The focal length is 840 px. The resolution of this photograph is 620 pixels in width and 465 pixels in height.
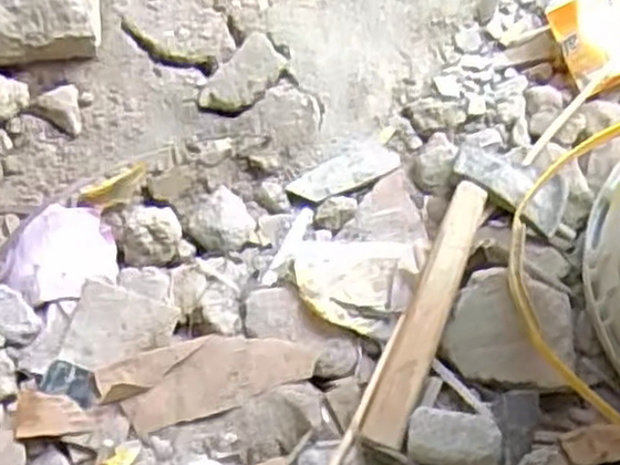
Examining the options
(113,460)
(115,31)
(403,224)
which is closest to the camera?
(113,460)

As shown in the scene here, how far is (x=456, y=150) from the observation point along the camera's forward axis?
0.745 meters

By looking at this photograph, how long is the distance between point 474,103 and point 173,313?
13.61 inches

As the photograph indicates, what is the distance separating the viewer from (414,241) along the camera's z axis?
0.695 metres

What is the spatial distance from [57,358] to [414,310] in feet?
0.938

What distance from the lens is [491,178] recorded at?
2.326 ft

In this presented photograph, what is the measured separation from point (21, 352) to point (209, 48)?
12.93 inches

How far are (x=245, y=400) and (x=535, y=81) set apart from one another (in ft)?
1.363

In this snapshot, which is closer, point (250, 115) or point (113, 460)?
point (113, 460)

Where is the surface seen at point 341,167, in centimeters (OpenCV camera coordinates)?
(2.8, -5.8, 75.1)

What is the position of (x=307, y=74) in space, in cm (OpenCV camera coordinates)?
(-0.3, -14.9, 79.3)

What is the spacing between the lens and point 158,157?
750mm

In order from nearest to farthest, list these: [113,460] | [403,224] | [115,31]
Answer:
[113,460], [403,224], [115,31]

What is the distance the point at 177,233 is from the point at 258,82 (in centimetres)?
16.1

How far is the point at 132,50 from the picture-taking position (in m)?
0.791

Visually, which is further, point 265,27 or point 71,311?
point 265,27

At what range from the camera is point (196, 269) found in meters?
0.703

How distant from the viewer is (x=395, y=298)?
2.219ft

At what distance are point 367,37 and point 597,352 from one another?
37.4 centimetres

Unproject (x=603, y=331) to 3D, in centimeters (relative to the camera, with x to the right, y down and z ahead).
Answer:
(23.0, 7.7, 65.8)

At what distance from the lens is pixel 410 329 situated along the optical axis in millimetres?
647

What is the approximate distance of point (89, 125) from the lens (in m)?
0.757

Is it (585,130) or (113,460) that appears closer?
(113,460)
